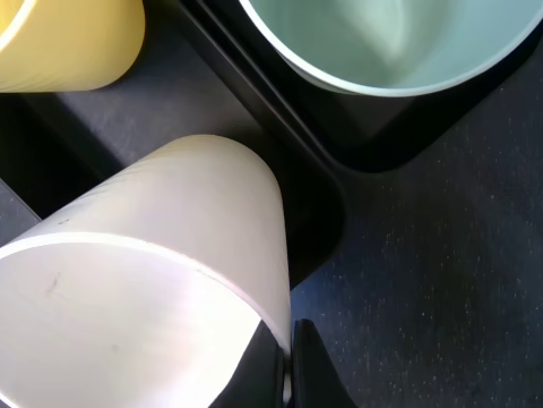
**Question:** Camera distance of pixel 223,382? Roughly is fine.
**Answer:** Roughly 109 mm.

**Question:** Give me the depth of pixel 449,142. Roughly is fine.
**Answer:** Roughly 159 mm.

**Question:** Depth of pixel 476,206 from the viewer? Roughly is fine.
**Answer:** Roughly 164 mm.

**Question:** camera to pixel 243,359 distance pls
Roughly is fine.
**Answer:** Roughly 77 mm.

